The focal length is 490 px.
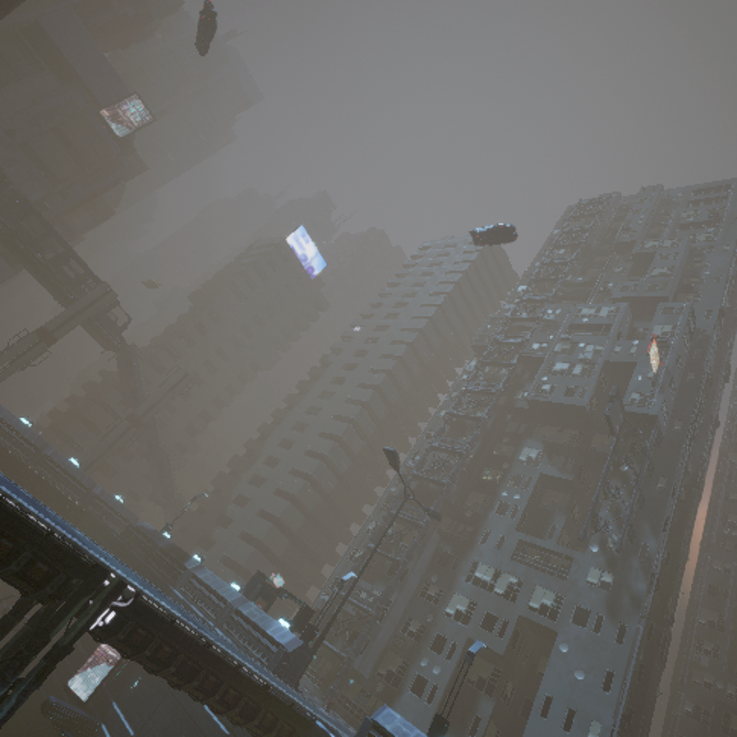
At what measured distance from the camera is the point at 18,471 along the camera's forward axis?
149 feet

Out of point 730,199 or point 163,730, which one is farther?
point 730,199

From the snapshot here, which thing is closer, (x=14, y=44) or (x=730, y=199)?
(x=730, y=199)

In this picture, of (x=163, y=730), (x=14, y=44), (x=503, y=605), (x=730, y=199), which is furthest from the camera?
(x=14, y=44)

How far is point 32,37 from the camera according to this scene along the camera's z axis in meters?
64.9

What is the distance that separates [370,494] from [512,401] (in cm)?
2634

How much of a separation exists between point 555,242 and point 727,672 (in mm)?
52519

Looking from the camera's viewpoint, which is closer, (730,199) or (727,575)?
(727,575)

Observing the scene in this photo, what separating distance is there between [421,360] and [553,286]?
22.0m

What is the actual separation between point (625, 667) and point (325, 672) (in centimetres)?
2346

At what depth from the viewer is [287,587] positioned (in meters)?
59.6

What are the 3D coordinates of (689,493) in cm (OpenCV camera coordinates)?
(2861, 1093, 4279)

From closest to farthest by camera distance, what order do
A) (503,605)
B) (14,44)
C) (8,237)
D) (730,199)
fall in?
1. (503,605)
2. (8,237)
3. (730,199)
4. (14,44)

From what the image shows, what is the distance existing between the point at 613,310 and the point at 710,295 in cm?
1022

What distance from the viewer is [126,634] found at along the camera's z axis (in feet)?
59.8

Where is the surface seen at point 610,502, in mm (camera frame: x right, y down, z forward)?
(19791, 10735, 39614)

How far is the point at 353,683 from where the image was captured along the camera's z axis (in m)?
41.0

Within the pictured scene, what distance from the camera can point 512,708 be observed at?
122ft

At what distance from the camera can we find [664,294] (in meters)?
51.0

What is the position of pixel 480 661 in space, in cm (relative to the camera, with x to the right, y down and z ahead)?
(854, 2161, 3782)

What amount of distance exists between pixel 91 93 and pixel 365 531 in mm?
71135

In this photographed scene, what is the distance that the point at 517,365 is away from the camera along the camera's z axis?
5373cm

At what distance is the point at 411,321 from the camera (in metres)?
76.0
